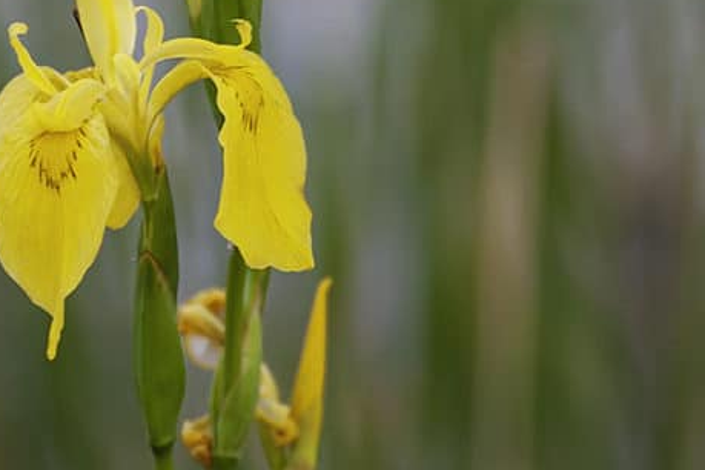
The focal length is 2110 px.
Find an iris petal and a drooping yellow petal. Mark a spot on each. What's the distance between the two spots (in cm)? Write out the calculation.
Iris petal: at (249, 151), depth ≈ 48.0 cm
Drooping yellow petal: at (49, 188), depth ≈ 47.9 cm
Difference across the image ≈ 4.6 cm
Depth difference = 48.0 - 47.9 = 0.1 cm
Distance = √(difference across the image² + depth difference²) = √(4.6² + 0.1²) = 4.6 cm
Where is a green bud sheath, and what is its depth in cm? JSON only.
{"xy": [157, 321], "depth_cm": 48.9}
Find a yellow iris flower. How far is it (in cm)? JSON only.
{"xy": [117, 151], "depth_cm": 49.9}
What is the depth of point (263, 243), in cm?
47.1
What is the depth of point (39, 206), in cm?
47.6
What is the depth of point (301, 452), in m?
0.532
